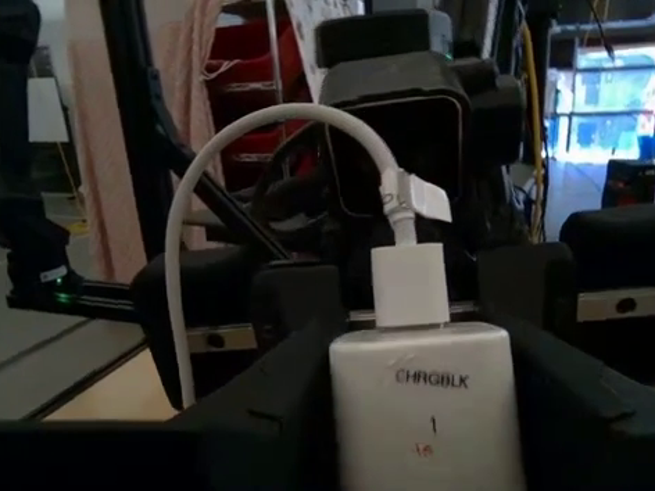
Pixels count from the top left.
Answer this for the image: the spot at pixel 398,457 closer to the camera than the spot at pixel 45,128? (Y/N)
Y
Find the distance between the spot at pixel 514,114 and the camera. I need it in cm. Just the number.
14.3
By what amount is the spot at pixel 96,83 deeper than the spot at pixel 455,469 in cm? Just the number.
219.7
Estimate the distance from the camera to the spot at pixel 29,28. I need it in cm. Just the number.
62.6
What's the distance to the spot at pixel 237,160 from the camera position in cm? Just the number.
220.5
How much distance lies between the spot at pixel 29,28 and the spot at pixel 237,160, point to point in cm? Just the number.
158.4
